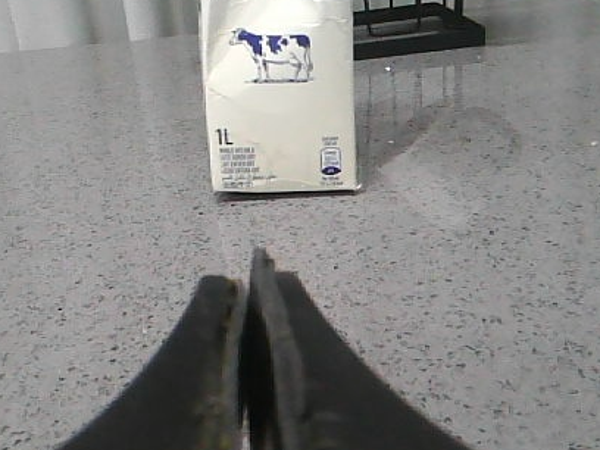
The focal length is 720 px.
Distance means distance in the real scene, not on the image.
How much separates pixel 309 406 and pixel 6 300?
0.845 ft

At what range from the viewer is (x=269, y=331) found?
0.323 ft

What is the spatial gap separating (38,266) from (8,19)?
1.649 feet

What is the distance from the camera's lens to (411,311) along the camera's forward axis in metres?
0.277

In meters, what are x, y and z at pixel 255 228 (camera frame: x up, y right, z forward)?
(-0.002, -0.021, 0.345)

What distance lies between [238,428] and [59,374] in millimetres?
189

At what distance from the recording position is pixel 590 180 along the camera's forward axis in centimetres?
36.5

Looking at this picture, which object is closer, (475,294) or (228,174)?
(475,294)

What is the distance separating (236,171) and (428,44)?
30.1cm

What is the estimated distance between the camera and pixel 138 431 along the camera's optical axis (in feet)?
0.237

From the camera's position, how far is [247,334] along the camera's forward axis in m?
0.114

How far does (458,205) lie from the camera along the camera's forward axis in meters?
0.351

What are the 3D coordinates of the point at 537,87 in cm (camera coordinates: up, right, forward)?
(9.3, 16.0, 49.6)

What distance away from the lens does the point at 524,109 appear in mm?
461

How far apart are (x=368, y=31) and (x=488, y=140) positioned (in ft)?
0.966

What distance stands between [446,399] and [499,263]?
0.085 metres

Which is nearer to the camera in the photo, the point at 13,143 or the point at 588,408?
the point at 588,408

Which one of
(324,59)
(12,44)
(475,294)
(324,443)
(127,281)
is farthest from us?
(12,44)

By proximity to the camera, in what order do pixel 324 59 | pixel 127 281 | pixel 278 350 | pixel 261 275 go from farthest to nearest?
1. pixel 324 59
2. pixel 127 281
3. pixel 261 275
4. pixel 278 350

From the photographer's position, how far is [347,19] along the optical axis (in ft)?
1.081

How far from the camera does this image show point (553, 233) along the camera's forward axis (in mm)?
321

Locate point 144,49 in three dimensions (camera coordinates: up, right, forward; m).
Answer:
(0.175, -0.154, 0.697)

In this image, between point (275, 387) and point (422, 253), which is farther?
point (422, 253)
